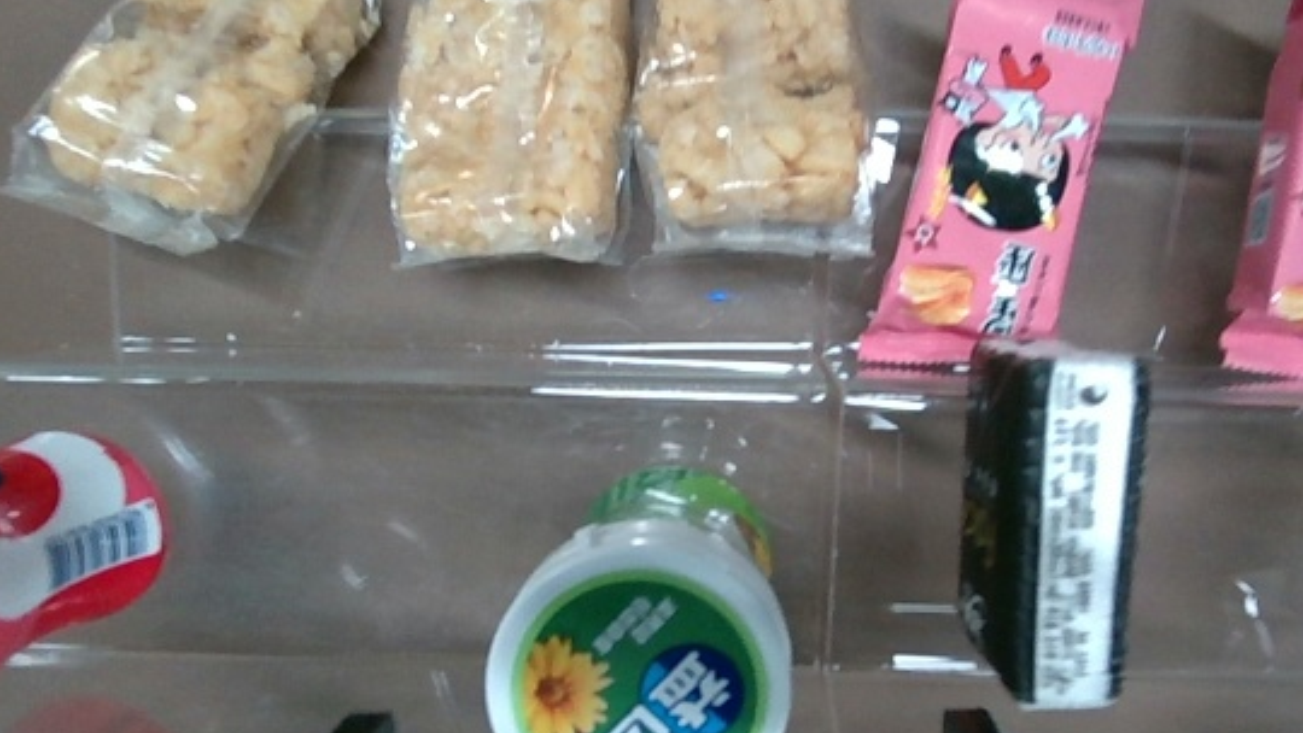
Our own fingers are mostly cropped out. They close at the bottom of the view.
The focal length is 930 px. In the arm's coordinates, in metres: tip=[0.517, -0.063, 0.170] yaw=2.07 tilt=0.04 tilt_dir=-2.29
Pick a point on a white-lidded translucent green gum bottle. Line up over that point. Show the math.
White-lidded translucent green gum bottle: at (640, 657)
Spot straight below the gripper: (684, 692)
Error right in the picture ≈ -0.008 m
Error up in the picture ≈ 0.007 m
Picture right, in the arm's axes = (cos(yaw), sin(yaw)) = (cos(2.07), sin(2.07)) = (-0.479, 0.878)
Picture up, in the arm's axes = (-sin(yaw), cos(yaw)) = (-0.878, -0.479)
Move = error right × picture right + error up × picture up = -0.008 × (-0.479, 0.878) + 0.007 × (-0.878, -0.479) = (-0.002, -0.010) m
Target = tip + move = (0.517, -0.063) + (-0.002, -0.010) = (0.515, -0.073) m
Length of the move = √((-0.002)² + (-0.010)²) = 0.010 m
Already lined up (within 0.02 m)? 0.010 < 0.02, so yes
